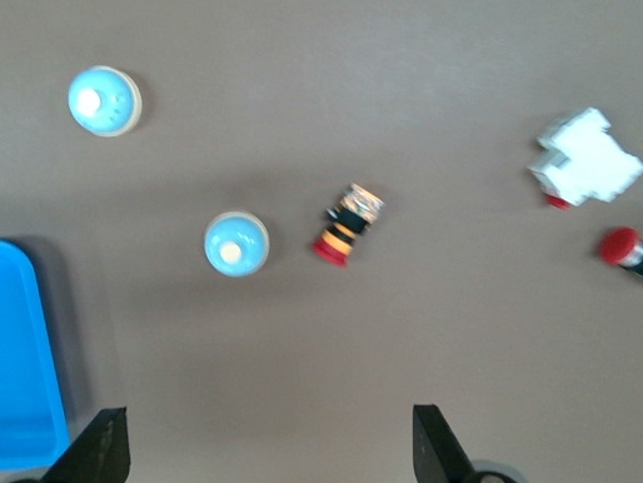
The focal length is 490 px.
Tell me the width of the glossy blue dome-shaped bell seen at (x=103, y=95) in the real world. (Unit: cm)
Approximately 6.1 cm.

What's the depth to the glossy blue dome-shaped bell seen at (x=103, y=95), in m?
Approximately 0.430 m.

